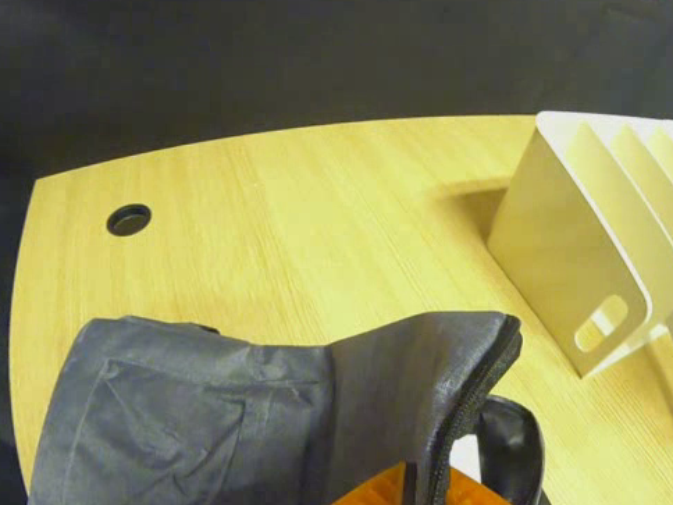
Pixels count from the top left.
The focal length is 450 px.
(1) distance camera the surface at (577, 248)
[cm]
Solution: 38.8 centimetres
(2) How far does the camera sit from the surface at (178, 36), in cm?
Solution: 49.8 centimetres
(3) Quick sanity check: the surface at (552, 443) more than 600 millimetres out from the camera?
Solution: no
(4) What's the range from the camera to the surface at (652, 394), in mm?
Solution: 393 millimetres
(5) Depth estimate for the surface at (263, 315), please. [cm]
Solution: 45.6 centimetres
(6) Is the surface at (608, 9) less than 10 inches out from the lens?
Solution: no
